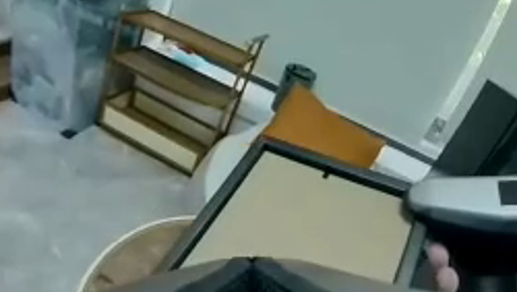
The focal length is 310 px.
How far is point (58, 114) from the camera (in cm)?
146.0
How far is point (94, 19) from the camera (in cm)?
130.9
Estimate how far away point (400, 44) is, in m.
1.522
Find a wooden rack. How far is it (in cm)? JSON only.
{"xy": [172, 110], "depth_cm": 180.2}
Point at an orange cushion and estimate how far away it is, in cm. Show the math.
Pixel: (302, 123)
Opposite edges: (280, 109), (376, 157)
Apparent size = √((376 − 280)² + (157 − 109)²) = 107 px
Actual size ≈ 51.3 cm
Depth = focal length × actual size / apparent size = 310 × 51.3 / 107 = 148.6 cm
